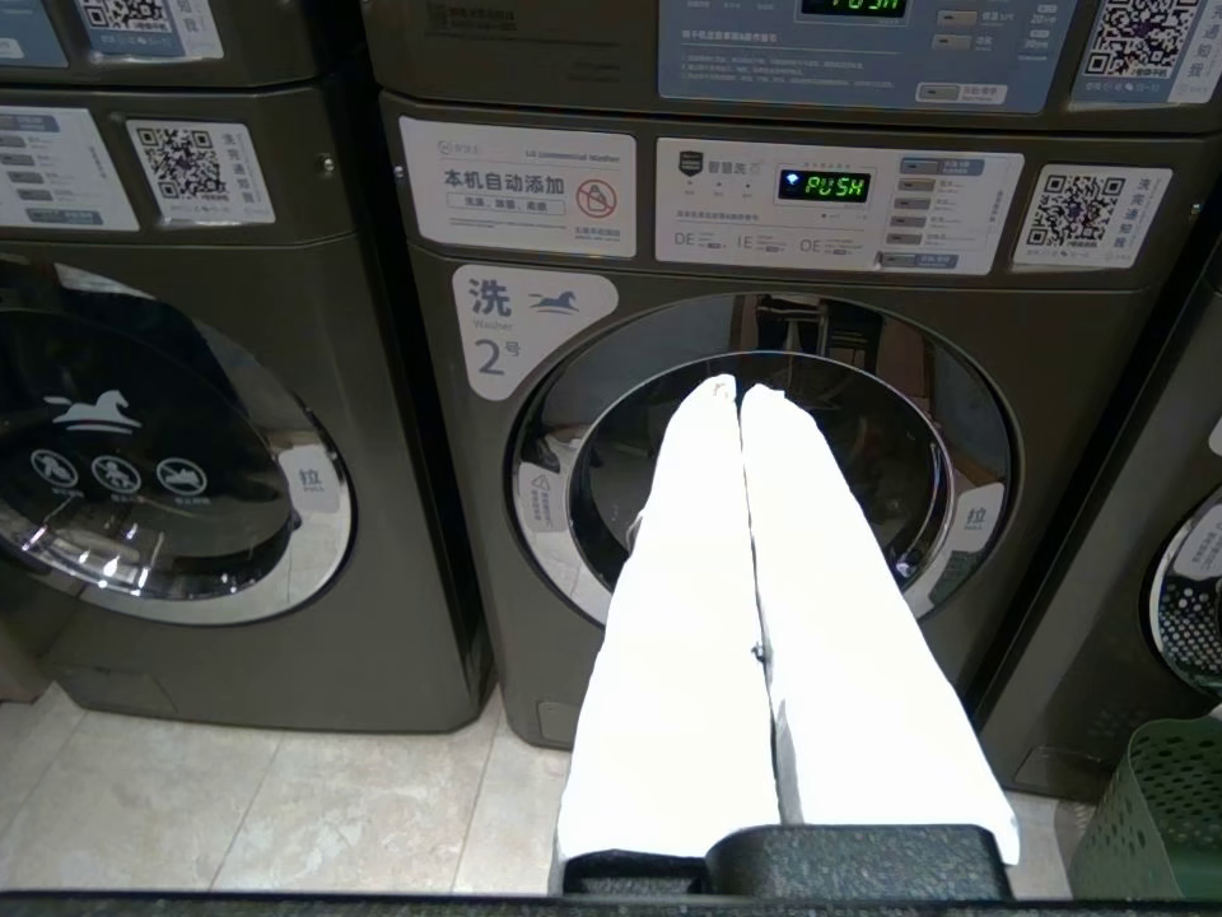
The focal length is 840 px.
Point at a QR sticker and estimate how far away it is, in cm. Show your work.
Pixel: (1127, 49)
Edges: (1092, 36), (1186, 39)
Size in pixels = √((1186 - 1092)² + (39 - 36)²) = 94 px
Physical size ≈ 6.6 cm
Distance = focal length · physical size / size in pixels = 840 · 6.6 / 94 = 59.0 cm
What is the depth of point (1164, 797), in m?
1.13
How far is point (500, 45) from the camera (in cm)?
60.1
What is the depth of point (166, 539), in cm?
103.5
